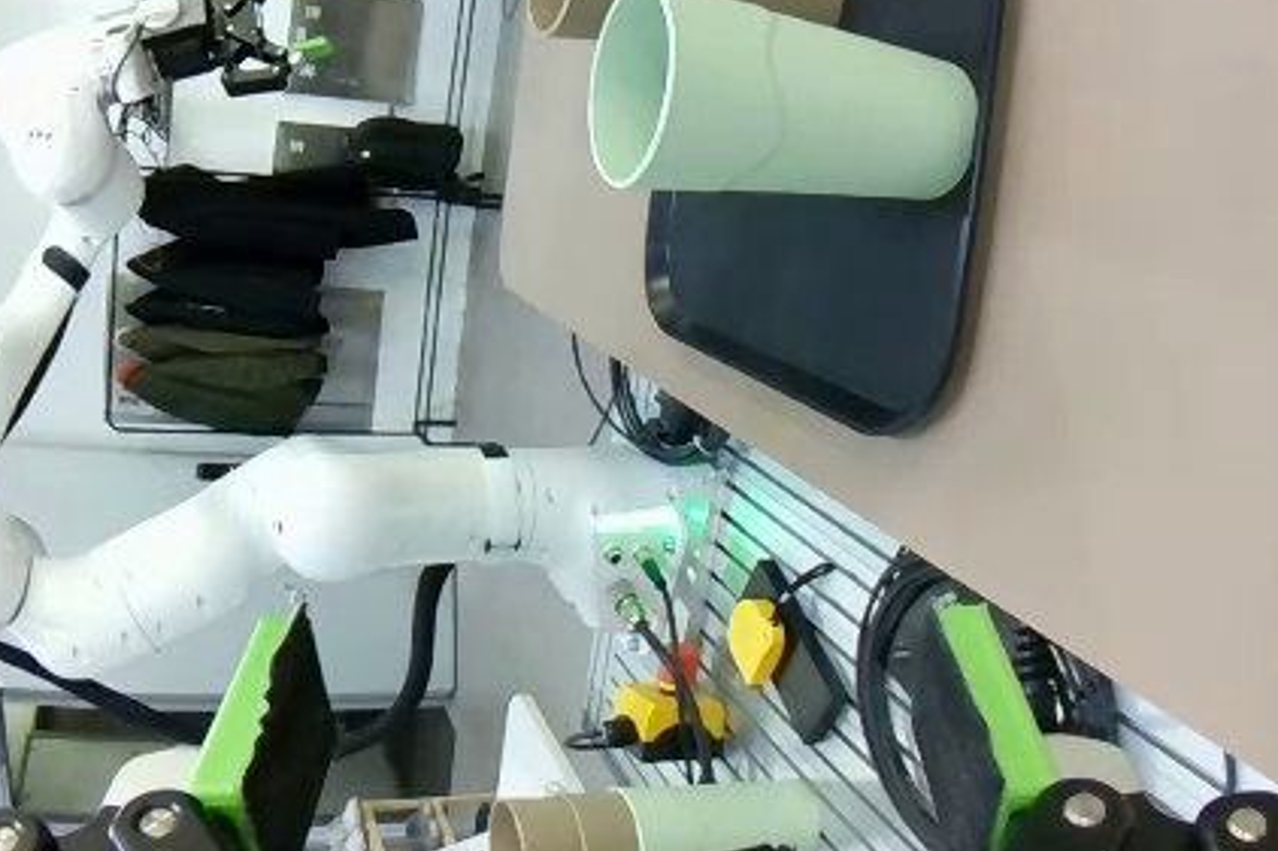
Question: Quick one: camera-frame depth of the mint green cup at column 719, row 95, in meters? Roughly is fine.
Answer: 0.41 m.

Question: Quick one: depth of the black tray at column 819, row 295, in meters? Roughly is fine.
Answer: 0.59 m.

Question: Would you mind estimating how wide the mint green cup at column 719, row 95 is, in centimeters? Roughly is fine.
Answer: 7 cm.

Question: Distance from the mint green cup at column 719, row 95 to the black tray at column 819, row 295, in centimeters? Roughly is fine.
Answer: 21 cm.

